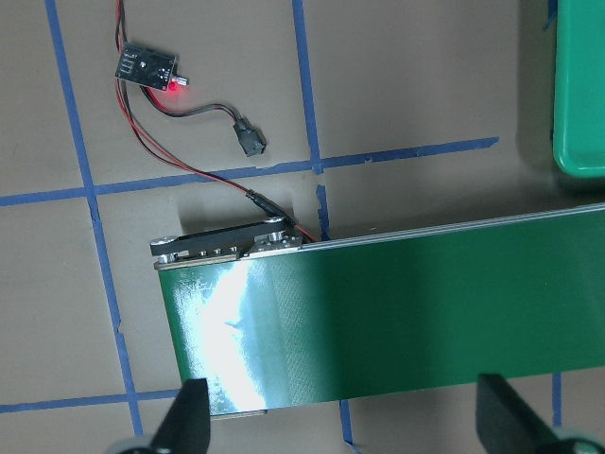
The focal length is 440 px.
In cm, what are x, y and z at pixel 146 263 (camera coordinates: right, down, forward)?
(-17.1, 3.7, 47.3)

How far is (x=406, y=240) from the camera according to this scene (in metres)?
0.389

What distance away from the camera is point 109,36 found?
0.430 meters

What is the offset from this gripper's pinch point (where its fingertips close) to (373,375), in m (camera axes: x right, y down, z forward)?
(0.052, 0.081, 0.253)

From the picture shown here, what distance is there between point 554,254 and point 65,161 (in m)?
0.484

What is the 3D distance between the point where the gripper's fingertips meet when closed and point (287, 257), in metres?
0.238

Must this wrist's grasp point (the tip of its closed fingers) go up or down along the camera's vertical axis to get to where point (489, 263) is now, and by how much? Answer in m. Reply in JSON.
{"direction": "up", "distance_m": 0.026}

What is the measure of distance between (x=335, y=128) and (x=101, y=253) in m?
0.282

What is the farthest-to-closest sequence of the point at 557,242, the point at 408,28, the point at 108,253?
1. the point at 108,253
2. the point at 408,28
3. the point at 557,242

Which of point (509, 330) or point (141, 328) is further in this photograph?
point (141, 328)

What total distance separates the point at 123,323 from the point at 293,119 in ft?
0.954

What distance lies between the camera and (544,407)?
49.6 cm

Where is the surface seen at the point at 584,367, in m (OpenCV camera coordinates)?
(0.263, 0.130, 0.411)

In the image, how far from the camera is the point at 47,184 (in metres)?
0.459

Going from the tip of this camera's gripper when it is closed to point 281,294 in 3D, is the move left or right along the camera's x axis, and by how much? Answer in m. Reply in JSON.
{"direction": "left", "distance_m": 0.034}

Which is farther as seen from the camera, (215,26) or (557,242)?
(215,26)

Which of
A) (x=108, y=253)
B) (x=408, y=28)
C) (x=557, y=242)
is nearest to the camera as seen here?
(x=557, y=242)

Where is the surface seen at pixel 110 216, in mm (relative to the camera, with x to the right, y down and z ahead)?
(-206, -13, 464)

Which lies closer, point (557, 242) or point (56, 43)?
point (557, 242)

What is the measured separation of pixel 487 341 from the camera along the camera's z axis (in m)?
0.407

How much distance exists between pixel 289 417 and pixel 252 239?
22.5 centimetres

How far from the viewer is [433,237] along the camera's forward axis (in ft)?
1.276

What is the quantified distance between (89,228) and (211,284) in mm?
167

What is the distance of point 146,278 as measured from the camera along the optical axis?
0.476 m

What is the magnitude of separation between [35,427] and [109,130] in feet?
1.176

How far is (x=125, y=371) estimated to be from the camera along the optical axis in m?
0.497

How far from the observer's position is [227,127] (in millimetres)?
445
